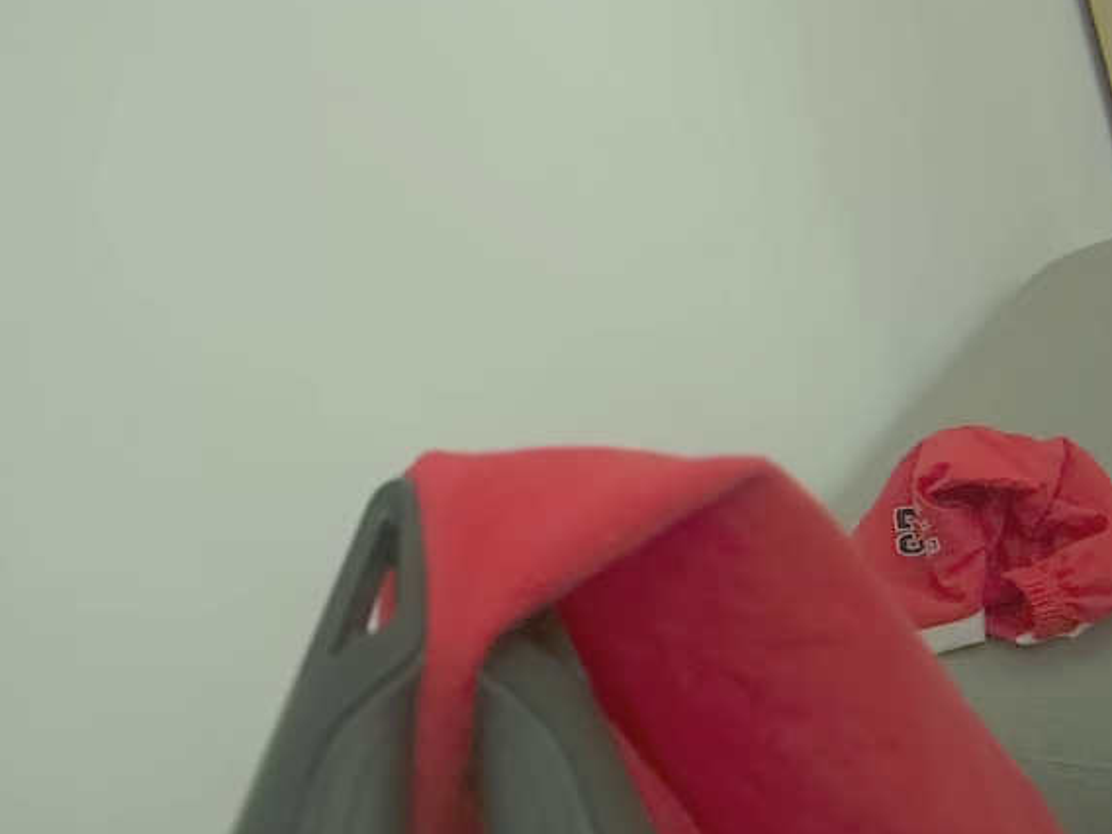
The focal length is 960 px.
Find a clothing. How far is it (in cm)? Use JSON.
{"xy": [1013, 549], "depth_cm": 58.1}
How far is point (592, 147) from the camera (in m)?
0.768
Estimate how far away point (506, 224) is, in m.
0.701
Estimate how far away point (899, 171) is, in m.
1.101
